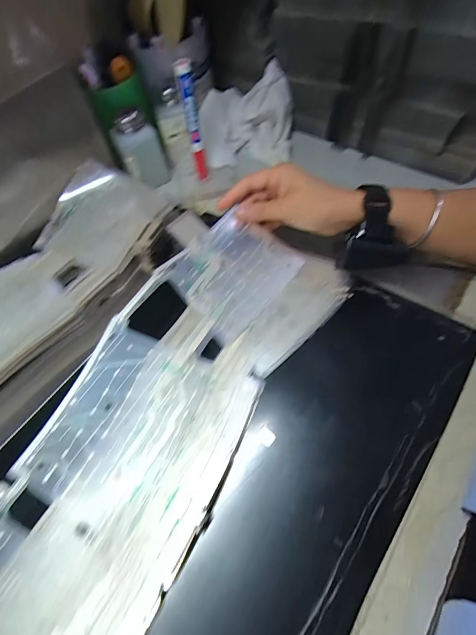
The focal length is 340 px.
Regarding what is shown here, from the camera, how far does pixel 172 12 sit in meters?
0.421

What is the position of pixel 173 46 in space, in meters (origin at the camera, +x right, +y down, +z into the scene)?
(-0.085, -0.354, 0.443)

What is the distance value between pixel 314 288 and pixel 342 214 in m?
0.079

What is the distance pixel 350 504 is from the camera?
263mm

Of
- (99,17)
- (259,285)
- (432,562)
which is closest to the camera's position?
(432,562)

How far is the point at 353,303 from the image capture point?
0.364 meters

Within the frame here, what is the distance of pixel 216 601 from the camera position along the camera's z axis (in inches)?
9.46

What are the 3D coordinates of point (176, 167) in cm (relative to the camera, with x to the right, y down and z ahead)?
(-9.4, -22.9, 51.7)

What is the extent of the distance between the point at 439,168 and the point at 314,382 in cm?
33.2

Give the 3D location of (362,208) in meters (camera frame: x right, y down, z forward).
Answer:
(0.125, -0.109, 0.338)

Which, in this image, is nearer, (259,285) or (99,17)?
(259,285)

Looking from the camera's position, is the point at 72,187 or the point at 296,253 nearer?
the point at 296,253

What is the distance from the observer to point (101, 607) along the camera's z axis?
0.237 m

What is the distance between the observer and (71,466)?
0.266m

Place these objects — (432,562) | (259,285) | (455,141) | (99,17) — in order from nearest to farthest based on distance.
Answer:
(432,562) → (259,285) → (455,141) → (99,17)

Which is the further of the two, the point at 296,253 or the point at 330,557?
the point at 296,253

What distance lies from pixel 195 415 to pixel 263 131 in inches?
17.26

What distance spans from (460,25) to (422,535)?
0.464 meters

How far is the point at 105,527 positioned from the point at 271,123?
54.8 centimetres

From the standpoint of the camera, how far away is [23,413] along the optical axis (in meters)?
0.349

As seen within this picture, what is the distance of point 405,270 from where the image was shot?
354 mm

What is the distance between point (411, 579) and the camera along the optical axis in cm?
23.5

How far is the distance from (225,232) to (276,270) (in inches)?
2.65
